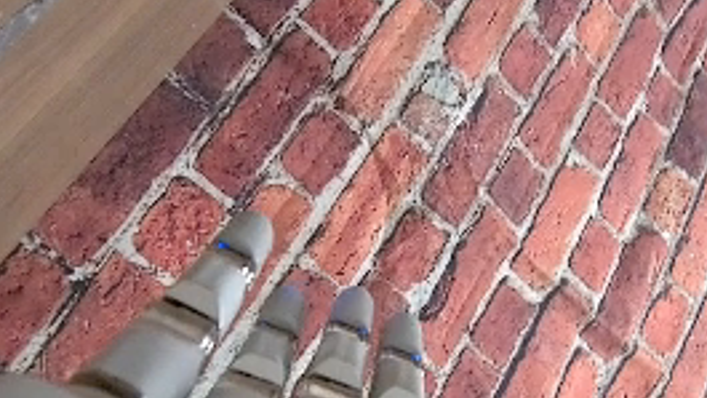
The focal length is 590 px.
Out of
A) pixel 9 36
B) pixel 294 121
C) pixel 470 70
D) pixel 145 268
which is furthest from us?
pixel 470 70

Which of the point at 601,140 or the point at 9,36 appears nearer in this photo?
the point at 9,36

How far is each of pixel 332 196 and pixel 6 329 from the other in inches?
12.66

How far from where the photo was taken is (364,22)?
2.342 feet

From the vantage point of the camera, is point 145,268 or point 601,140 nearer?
point 145,268

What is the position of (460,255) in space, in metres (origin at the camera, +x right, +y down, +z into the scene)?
(0.126, 0.062, 0.686)

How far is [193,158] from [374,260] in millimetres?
208

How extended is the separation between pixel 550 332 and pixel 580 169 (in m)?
0.211

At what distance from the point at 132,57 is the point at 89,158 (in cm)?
11.4

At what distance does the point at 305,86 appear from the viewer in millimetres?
672

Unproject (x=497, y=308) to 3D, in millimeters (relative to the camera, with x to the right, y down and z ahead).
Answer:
(173, 121, 687)

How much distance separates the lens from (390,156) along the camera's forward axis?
2.254ft

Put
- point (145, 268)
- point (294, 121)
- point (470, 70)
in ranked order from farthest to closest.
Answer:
point (470, 70), point (294, 121), point (145, 268)

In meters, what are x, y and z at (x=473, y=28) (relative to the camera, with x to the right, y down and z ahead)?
(0.152, -0.190, 0.775)

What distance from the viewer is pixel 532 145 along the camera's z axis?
2.514 feet

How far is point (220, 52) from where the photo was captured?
0.649 meters

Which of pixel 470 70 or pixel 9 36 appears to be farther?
pixel 470 70

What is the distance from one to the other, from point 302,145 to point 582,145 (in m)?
0.388

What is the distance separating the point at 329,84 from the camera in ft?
2.234

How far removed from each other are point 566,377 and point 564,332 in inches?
2.07

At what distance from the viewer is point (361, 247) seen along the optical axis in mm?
652

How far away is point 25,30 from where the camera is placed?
338mm

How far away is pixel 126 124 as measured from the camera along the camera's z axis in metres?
0.599
